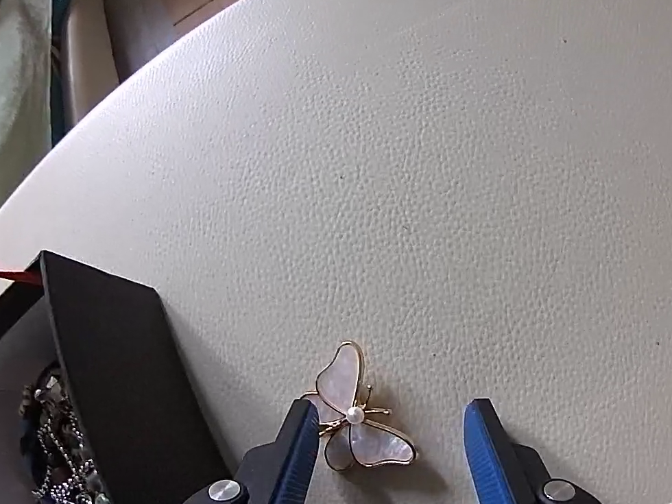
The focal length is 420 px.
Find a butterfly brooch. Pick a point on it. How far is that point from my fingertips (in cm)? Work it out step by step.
Where the fingertips would meet: pixel (387, 410), depth ~ 13.1 cm
Butterfly brooch: pixel (356, 438), depth ~ 12.1 cm
Ahead = object depth - fingertip depth = 12.1 - 13.1 = -1.0 cm
Right of the fingertips ~ -0.9 cm
Down from the fingertips ~ 0.6 cm
Distance = sqrt(ahead**2 + right**2 + down**2) = sqrt((-1.0)**2 + (-0.9)**2 + 0.6**2) = 1.5 cm
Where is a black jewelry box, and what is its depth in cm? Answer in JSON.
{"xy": [104, 326], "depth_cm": 10.1}
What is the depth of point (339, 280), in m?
0.134
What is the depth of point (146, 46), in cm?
76.4
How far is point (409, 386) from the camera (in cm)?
12.5
